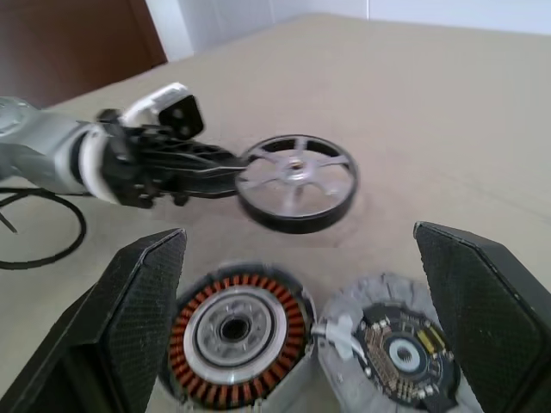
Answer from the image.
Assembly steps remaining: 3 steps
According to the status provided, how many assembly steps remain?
3 steps
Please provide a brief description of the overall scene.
A robotic arm on the left holds a round, spoked ring above a beige tabletop. Below it are a round part with copper windings and another round part bearing a dark circuit board. Two dark gripper fingers frame the lower part of the view.
How far does the spot at pixel (379, 259) sit from the housing at (234, 331)? (Unit: inches)
4.5 inches
Given the housing at (234, 331) and the spot at pixel (185, 146), return the one farther from the camera.
the spot at pixel (185, 146)
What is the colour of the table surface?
The table surface is beige.
How far off is the spot at pixel (533, 291) from whoever took this picture? (Unit: inches)
2.4 inches
From this vantage point, how far off is the spot at pixel (379, 259)? (Unit: inches)
9.2 inches
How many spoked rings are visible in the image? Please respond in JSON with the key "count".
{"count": 1}
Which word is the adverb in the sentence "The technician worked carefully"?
Carefully
